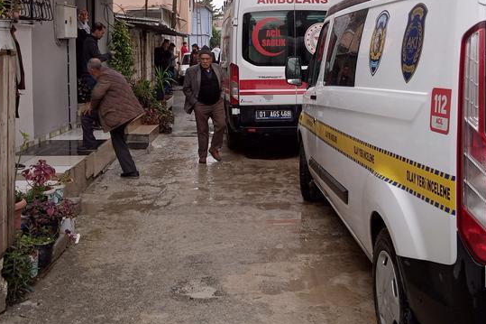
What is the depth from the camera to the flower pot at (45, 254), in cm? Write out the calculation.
Edge pixels: (44, 244), (46, 269)
True size parallel to the image plane ≈ 18.9 cm
Apparent size = √((46 − 44)² + (269 − 244)²) = 25 px
Focal length ≈ 600 px
Distance = focal length × true size / apparent size = 600 × 18.9 / 25 = 453.6 cm
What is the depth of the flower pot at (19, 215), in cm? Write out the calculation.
Edge pixels: (22, 199), (15, 230)
True size parallel to the image plane ≈ 22.5 cm
Apparent size = √((22 − 15)² + (230 − 199)²) = 32 px
Distance = focal length × true size / apparent size = 600 × 22.5 / 32 = 421.9 cm
